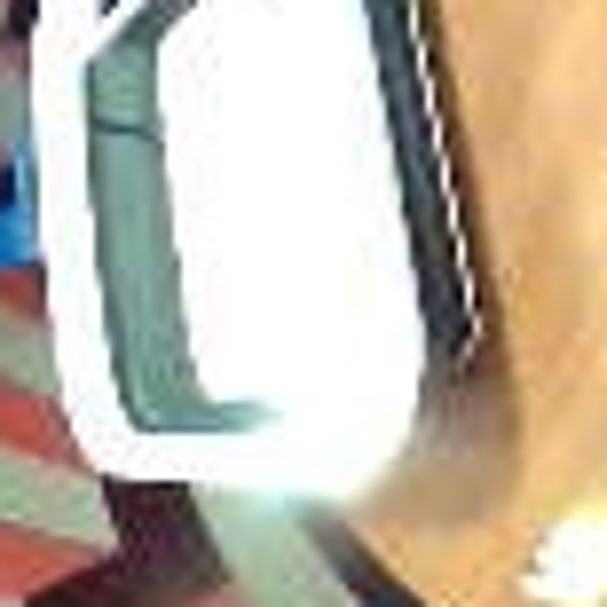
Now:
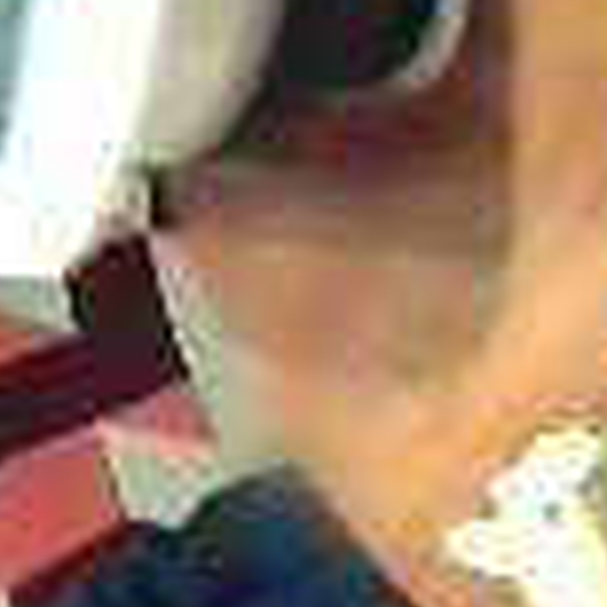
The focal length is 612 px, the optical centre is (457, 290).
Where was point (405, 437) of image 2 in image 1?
[478, 545]
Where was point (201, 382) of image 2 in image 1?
[247, 583]
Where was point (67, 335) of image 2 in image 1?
[113, 554]
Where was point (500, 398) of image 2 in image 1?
[529, 507]
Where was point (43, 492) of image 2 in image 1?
out of view
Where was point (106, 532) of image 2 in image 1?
out of view
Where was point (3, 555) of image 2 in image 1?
out of view
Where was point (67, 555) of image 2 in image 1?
out of view
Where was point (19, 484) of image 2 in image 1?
out of view
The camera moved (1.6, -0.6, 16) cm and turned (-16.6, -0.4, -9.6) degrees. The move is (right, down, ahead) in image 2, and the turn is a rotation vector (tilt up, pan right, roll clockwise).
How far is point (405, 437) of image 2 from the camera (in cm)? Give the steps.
Match in image 1: (478, 545)
Lens distortion: too large to triangulate
Depth by eye ≈ 21.6 cm
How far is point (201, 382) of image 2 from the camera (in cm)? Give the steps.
Match in image 1: (247, 583)
Lens distortion: too large to triangulate
Depth by eye ≈ 158.4 cm
